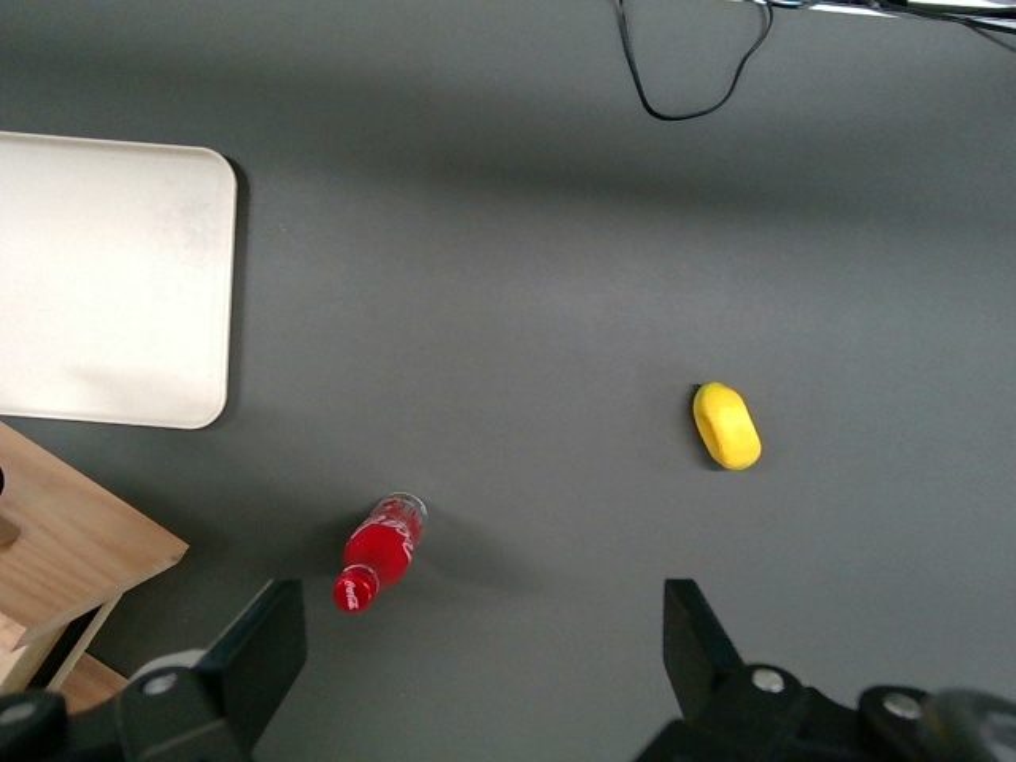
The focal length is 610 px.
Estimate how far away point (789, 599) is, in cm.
62.4
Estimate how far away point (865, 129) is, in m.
0.60
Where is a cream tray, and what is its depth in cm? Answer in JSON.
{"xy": [111, 278], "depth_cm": 59.2}
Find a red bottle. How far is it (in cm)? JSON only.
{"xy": [383, 548], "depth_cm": 48.1}
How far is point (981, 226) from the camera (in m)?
0.61
